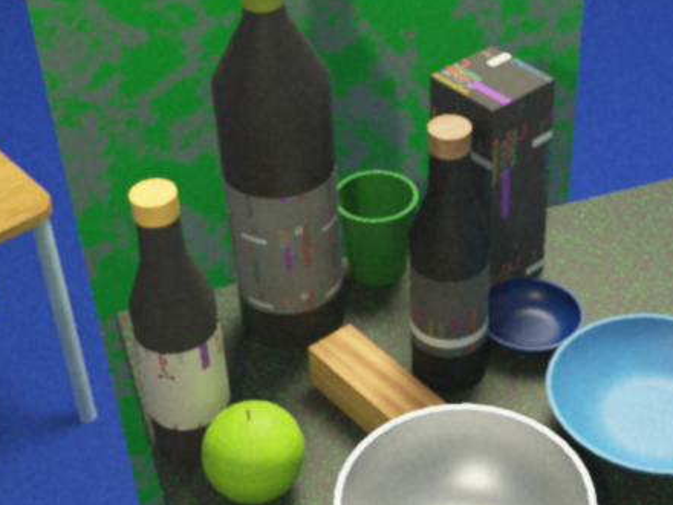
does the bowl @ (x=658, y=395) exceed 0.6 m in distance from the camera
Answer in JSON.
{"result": true}
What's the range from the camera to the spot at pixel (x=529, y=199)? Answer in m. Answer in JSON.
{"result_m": 1.030}
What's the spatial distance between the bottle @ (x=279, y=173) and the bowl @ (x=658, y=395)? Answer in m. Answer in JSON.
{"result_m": 0.340}
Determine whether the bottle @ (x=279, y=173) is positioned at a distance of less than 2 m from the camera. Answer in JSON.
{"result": true}
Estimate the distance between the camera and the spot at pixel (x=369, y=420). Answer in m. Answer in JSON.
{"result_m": 0.955}
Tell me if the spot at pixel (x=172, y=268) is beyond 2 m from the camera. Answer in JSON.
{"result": false}
